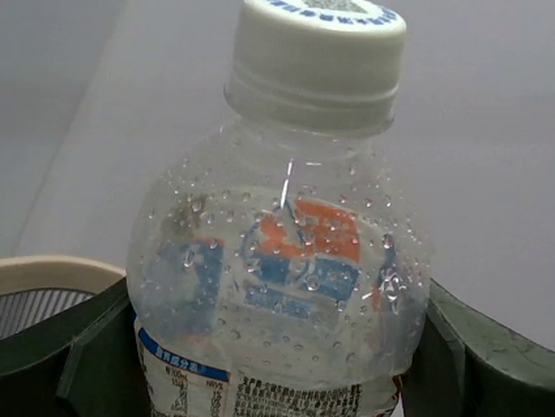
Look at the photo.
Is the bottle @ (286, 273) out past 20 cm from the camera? No
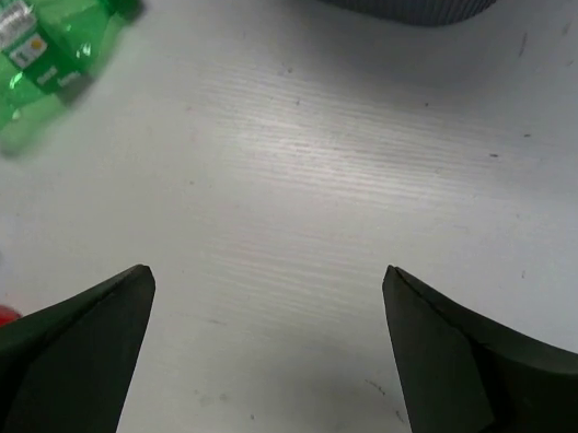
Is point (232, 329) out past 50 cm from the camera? No
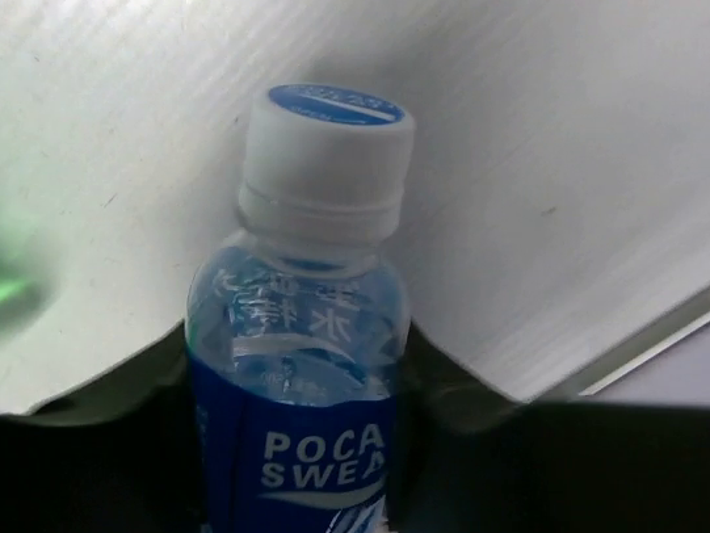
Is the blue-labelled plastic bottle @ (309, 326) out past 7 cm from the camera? Yes
